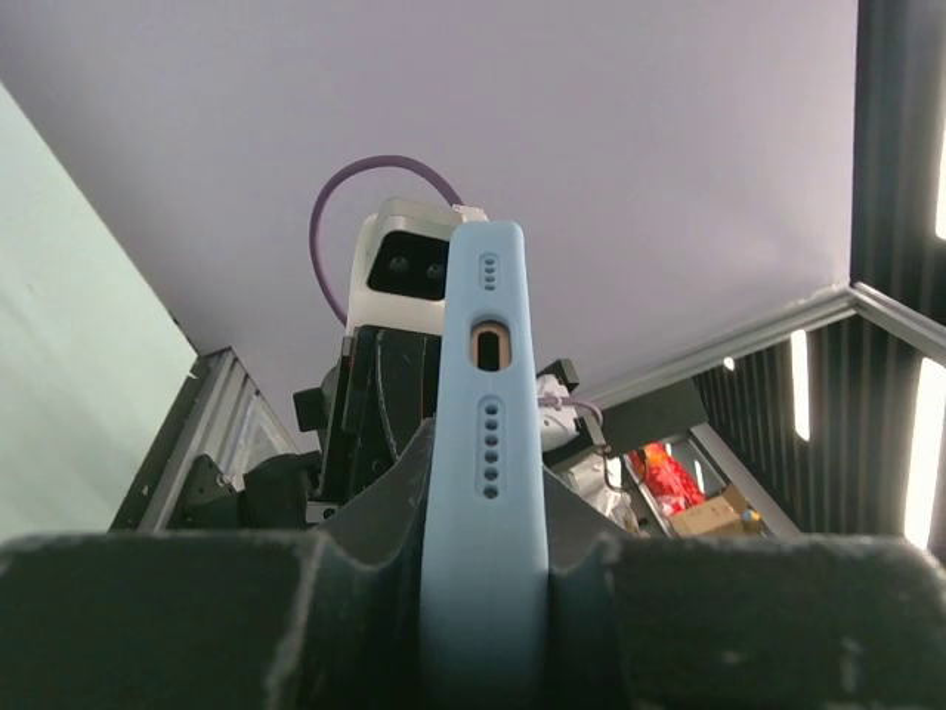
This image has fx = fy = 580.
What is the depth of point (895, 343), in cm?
291.6
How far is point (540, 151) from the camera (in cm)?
74.5
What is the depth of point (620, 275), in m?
0.87
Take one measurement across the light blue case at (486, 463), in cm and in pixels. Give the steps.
Physical size ≈ 1.5 cm
Edge pixels: (434, 462), (541, 466)
Apparent size = √((541 − 434)² + (466 − 462)²) = 107 px
